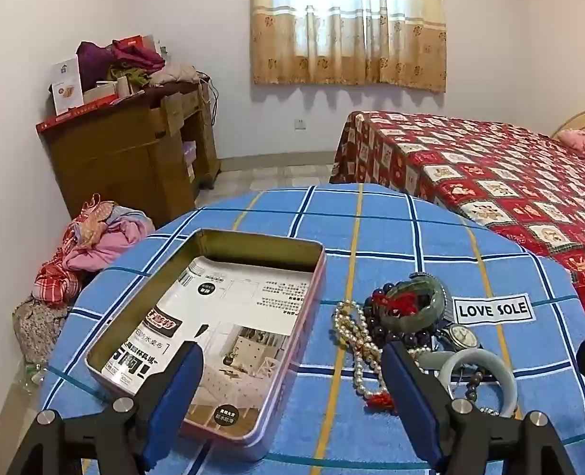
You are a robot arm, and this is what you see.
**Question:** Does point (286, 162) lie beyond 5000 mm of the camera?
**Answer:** No.

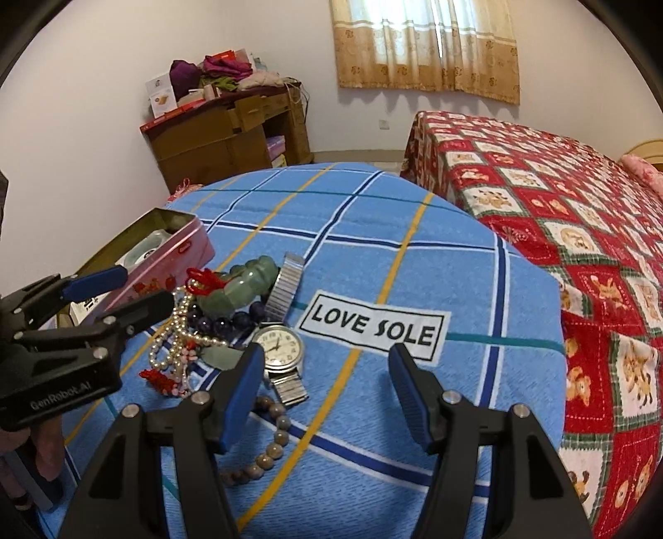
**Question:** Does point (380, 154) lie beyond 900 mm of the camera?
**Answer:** Yes.

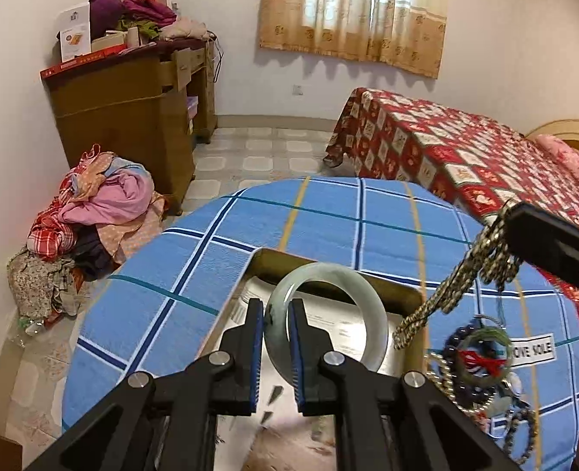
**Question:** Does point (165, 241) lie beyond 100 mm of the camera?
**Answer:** Yes.

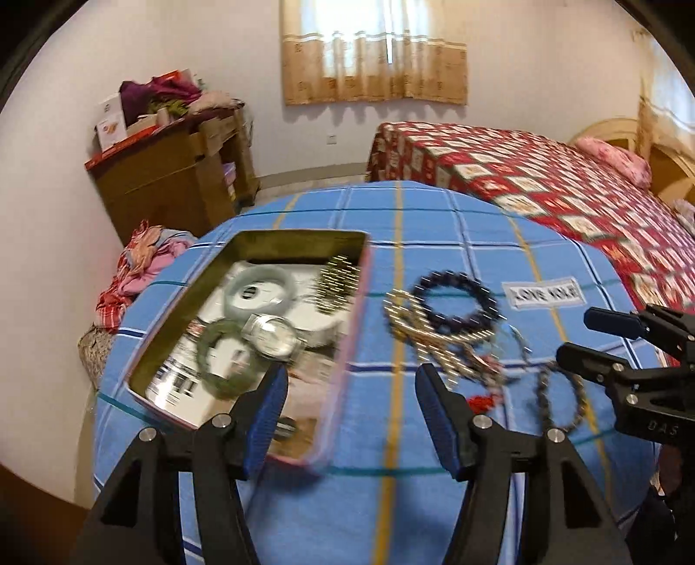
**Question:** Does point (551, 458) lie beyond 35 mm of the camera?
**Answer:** Yes.

